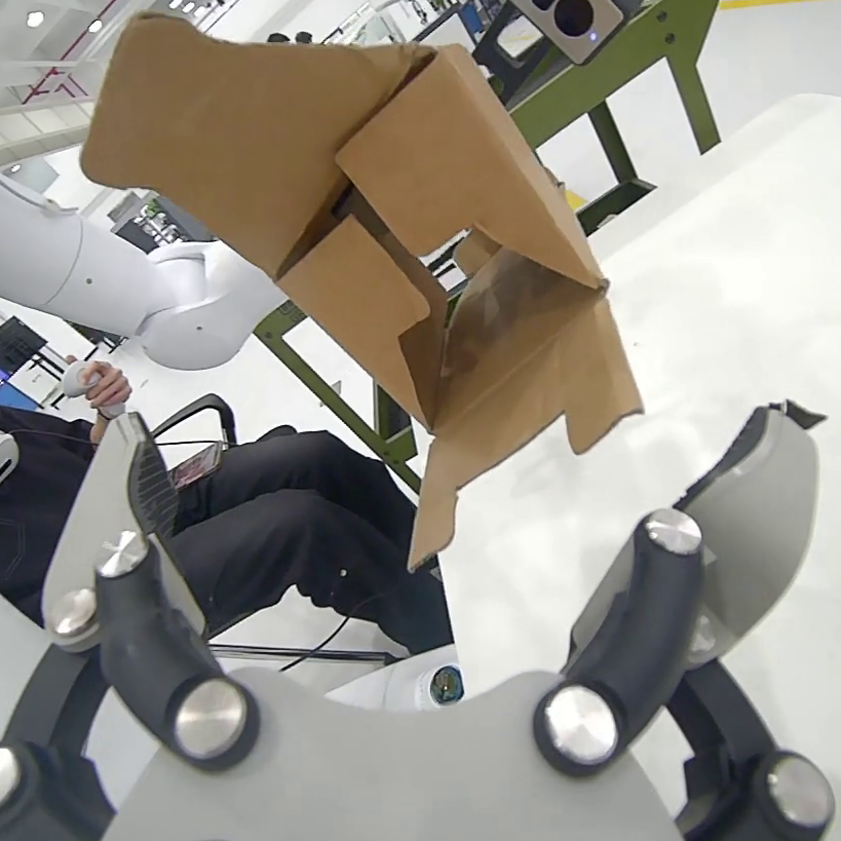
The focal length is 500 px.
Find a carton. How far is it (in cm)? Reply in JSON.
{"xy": [334, 164], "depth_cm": 12.8}
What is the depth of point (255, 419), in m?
2.538
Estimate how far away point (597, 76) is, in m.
0.570
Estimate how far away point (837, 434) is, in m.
0.299
